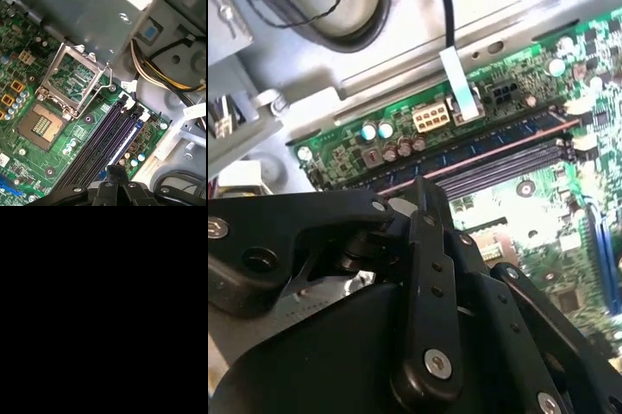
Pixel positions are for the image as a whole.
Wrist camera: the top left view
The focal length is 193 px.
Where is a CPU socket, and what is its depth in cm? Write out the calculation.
Location: (41, 124)
Edges: (25, 116), (56, 137)
Apparent size = sqrt((56 - 25)^2 + (137 - 116)^2) = 37 px
Actual size ≈ 4.0 cm
Depth = focal length * actual size / apparent size = 193 * 4.0 / 37 = 20.9 cm
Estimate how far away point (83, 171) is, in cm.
21.5
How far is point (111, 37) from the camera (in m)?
0.114
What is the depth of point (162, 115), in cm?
22.7
